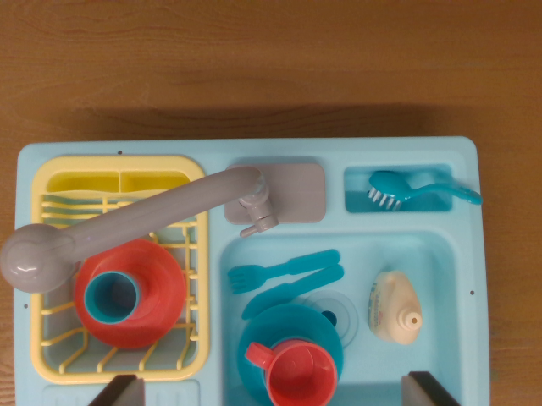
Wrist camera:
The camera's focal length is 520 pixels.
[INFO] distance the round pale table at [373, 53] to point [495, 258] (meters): Round pale table not found
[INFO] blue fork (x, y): [284, 269]
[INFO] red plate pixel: [157, 292]
